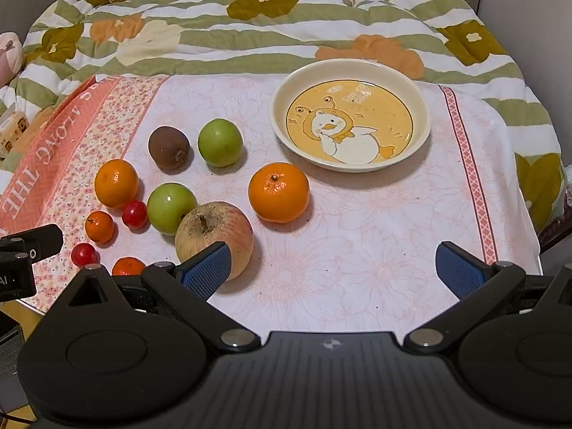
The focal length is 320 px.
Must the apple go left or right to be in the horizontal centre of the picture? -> right
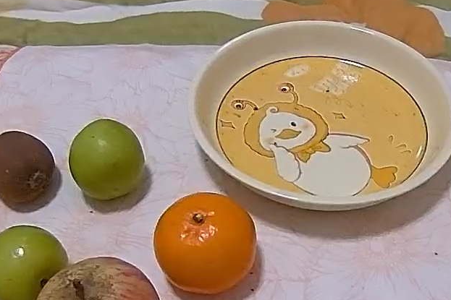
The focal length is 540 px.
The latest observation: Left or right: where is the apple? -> left
